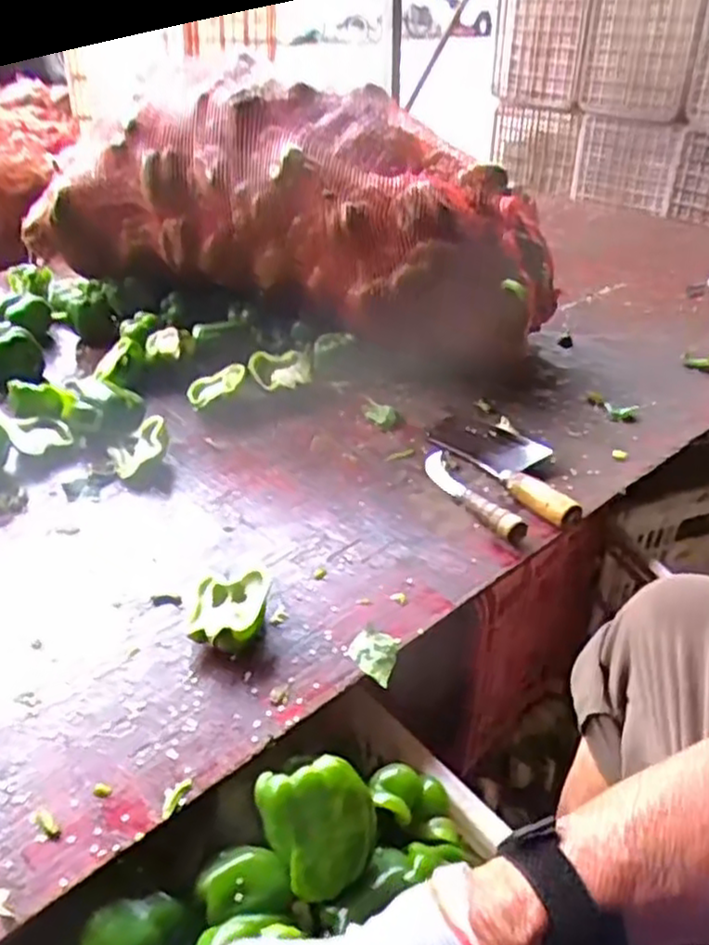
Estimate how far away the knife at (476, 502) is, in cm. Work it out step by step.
Edges: (425, 457), (524, 539)
Real size across the view: about 13.7 cm
Apparent size = sqrt((524 - 425)^2 + (539 - 457)^2) = 129 px
Focal length: about 730 px
Distance from the camera = focal length * real size / apparent size = 730 * 13.7 / 129 = 77.5 cm
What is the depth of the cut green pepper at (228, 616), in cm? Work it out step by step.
Edges: (229, 579), (229, 653)
Real size across the view: about 6.3 cm
Apparent size = 653 - 579 = 74 px
Distance from the camera = focal length * real size / apparent size = 730 * 6.3 / 74 = 62.1 cm
